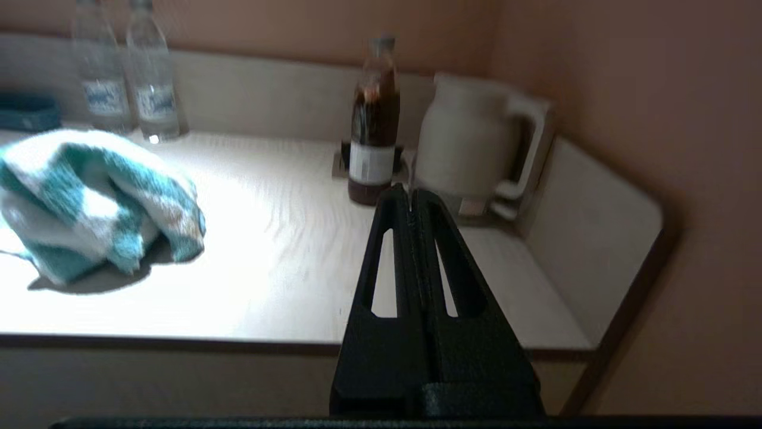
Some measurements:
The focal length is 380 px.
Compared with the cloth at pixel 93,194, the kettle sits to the right in the photo.
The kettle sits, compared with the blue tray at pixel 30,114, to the right in the photo.
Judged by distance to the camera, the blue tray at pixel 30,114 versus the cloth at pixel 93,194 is farther.
